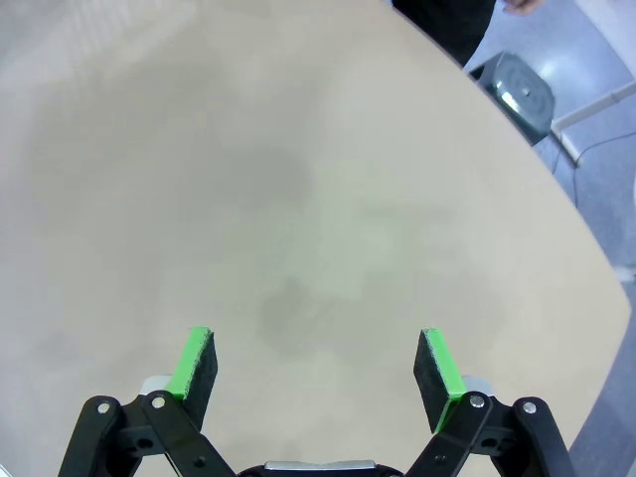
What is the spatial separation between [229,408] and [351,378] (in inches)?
3.81

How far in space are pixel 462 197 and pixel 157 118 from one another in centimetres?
27.1

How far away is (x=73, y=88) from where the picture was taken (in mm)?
239

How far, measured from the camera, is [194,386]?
10.1 cm

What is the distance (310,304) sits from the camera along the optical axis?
265 millimetres

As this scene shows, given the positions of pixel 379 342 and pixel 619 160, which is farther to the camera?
pixel 619 160

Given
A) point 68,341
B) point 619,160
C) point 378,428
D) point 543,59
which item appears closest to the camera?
point 68,341

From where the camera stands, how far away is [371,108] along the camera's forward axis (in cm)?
29.6

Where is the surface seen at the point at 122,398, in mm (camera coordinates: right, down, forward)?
(-148, 115, 224)

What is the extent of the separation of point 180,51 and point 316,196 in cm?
17.7

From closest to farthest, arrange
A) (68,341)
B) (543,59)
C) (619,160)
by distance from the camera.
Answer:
(68,341) < (543,59) < (619,160)

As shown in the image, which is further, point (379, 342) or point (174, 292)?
point (379, 342)

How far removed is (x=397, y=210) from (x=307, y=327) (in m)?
0.120

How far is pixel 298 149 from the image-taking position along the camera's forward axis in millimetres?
277

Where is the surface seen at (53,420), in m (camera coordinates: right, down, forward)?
(-0.215, 0.141, 0.206)

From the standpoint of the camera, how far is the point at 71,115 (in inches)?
9.33

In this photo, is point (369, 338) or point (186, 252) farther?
point (369, 338)

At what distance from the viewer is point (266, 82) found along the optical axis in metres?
0.277

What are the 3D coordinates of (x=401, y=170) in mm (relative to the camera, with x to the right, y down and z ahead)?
(70, -64, 295)

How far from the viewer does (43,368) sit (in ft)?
0.691

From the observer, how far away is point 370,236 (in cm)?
28.2

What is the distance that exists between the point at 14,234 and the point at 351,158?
290mm

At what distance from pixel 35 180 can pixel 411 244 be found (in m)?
0.321
